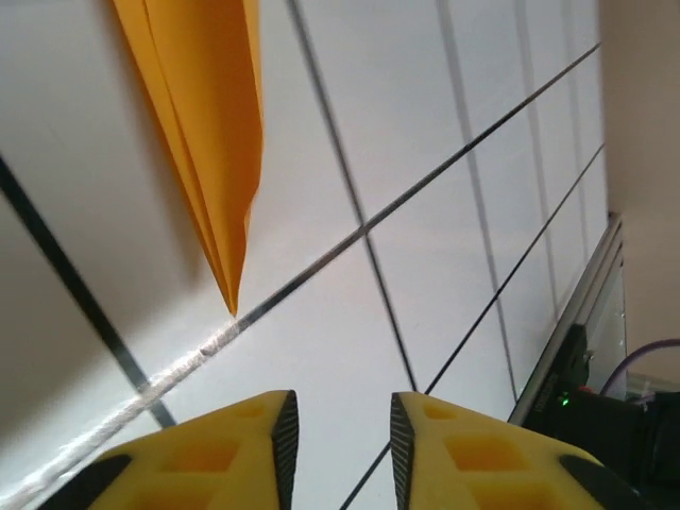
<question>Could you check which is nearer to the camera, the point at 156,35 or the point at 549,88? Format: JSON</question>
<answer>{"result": "point at 156,35"}</answer>
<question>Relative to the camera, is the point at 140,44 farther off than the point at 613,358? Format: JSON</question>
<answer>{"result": false}</answer>
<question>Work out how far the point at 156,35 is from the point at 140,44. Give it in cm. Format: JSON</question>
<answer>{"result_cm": 0.5}</answer>
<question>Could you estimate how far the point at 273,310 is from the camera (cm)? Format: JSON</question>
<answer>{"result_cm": 14.4}</answer>
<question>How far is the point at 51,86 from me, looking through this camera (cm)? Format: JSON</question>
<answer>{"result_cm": 9.4}</answer>
